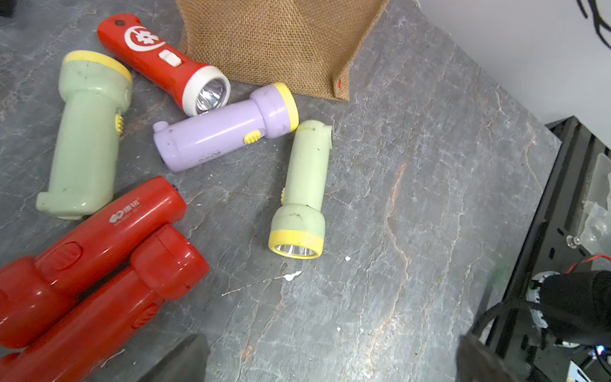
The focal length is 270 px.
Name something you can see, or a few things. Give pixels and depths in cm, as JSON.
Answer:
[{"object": "grey desk", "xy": [409, 197], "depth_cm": 29.7}]

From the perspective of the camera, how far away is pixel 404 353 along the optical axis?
241mm

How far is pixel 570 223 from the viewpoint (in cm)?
32.0

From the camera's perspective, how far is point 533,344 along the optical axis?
253 mm

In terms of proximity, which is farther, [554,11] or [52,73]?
[554,11]

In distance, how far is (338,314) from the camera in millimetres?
243

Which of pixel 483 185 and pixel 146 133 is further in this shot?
pixel 483 185

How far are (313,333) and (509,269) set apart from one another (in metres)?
0.234

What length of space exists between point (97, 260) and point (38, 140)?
12.7 centimetres

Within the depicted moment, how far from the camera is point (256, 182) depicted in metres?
0.270

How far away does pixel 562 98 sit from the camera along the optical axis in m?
0.396

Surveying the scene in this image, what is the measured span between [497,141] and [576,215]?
0.444 feet

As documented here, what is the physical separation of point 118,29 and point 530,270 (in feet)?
1.557

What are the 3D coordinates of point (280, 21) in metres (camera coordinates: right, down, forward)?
(-0.022, -0.149, 0.261)

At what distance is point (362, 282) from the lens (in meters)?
0.256

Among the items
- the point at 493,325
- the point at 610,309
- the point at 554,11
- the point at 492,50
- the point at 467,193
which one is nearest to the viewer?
the point at 610,309

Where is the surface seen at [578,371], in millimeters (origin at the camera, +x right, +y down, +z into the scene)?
(283, 175, 256)

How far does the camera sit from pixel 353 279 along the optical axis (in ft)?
0.839
